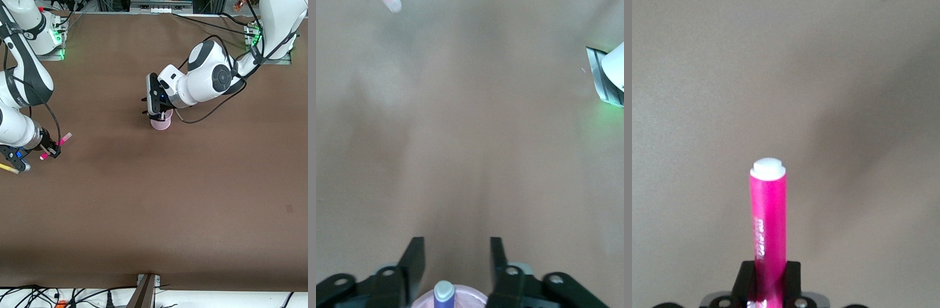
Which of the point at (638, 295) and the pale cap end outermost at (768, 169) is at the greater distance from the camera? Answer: The point at (638, 295)
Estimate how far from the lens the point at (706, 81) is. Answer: Around 26.4 cm
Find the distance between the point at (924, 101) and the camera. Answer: Around 27.6 cm
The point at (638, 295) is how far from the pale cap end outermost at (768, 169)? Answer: Around 27.0 cm
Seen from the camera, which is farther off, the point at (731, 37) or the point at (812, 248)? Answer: The point at (812, 248)
